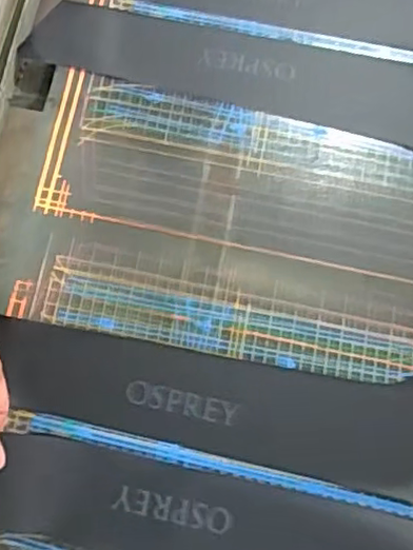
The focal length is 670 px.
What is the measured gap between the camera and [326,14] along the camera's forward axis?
650 mm

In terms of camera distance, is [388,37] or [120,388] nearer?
[120,388]

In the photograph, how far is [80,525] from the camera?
0.534 metres

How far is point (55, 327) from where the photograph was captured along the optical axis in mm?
564

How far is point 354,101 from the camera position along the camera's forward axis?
631 millimetres

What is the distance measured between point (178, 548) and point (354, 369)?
0.200 metres

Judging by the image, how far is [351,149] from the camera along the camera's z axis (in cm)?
62.3

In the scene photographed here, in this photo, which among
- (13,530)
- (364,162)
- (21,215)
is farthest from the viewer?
(21,215)

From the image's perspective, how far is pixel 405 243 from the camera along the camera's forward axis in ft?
2.015

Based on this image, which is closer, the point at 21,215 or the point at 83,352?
the point at 83,352

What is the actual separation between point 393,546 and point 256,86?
1.300 feet

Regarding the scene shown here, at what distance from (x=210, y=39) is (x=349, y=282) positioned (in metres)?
0.262

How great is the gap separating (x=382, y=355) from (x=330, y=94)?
0.239 m

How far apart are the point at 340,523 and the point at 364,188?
278mm

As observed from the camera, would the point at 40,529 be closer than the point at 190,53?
Yes

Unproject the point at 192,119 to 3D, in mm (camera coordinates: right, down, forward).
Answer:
(-14, -144, 614)

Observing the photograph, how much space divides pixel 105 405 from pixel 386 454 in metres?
0.226

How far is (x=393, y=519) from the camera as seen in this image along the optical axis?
554 mm

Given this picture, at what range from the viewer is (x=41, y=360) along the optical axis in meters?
0.556

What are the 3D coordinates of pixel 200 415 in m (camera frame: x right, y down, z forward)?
(-0.007, 0.112, 0.562)

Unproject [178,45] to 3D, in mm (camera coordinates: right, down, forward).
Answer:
(-27, -220, 630)

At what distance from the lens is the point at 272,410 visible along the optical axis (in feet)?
1.870

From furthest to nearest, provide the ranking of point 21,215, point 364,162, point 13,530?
point 21,215
point 364,162
point 13,530
